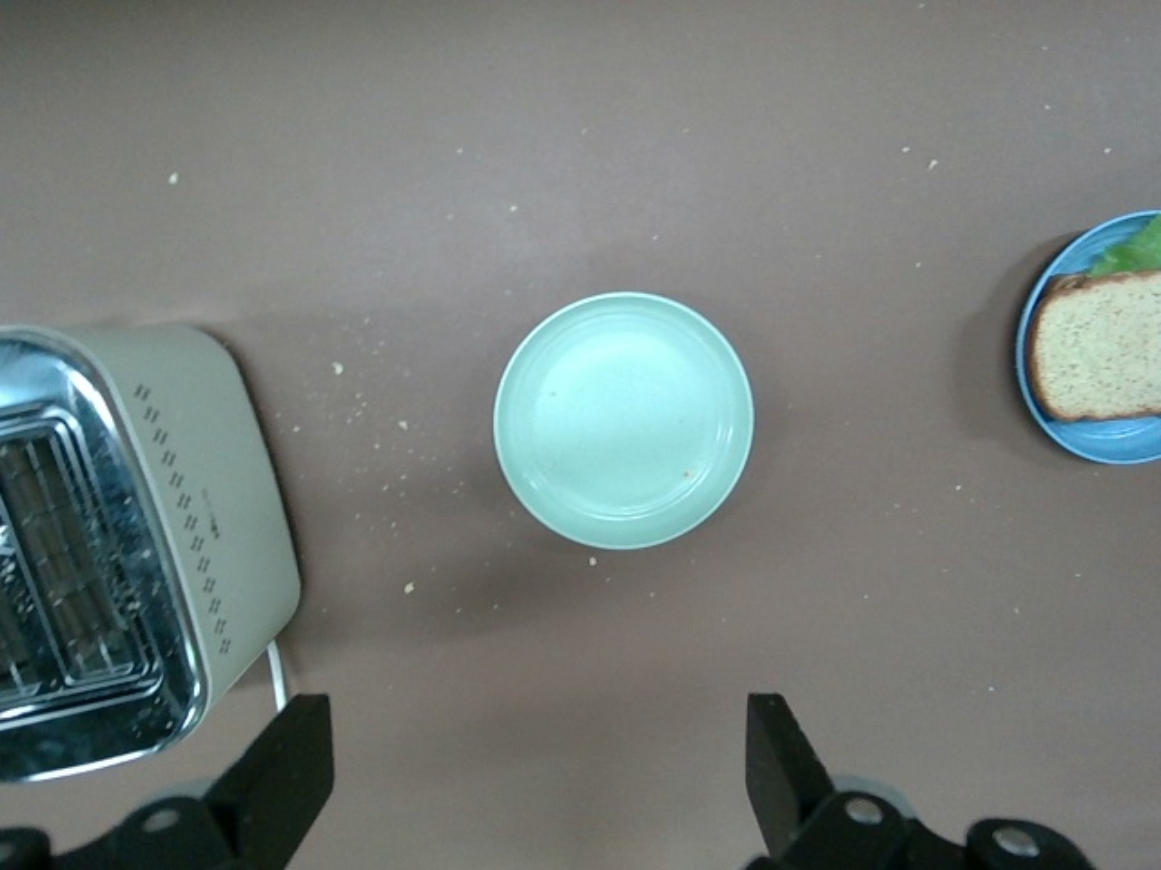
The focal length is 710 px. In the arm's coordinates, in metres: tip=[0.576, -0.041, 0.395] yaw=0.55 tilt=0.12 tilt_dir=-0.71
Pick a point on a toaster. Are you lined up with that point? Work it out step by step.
Toaster: at (109, 544)
Where the gripper would land: (554, 421)
Error right in the picture ≈ -0.238 m
Error up in the picture ≈ -0.028 m
Picture right, in the arm's axes = (cos(yaw), sin(yaw)) = (cos(0.55), sin(0.55)) = (0.853, 0.523)
Picture up, in the arm's axes = (-sin(yaw), cos(yaw)) = (-0.523, 0.853)
Move = error right * picture right + error up * picture up = -0.238 * (0.853, 0.523) + (-0.028) * (-0.523, 0.853) = (-0.188, -0.148) m
Target = tip + move = (0.576, -0.041) + (-0.188, -0.148) = (0.388, -0.189) m
Length of the move = sqrt((-0.188)^2 + (-0.148)^2) = 0.239 m
Lined up (within 0.02 m)? 0.239 >= 0.02, so no
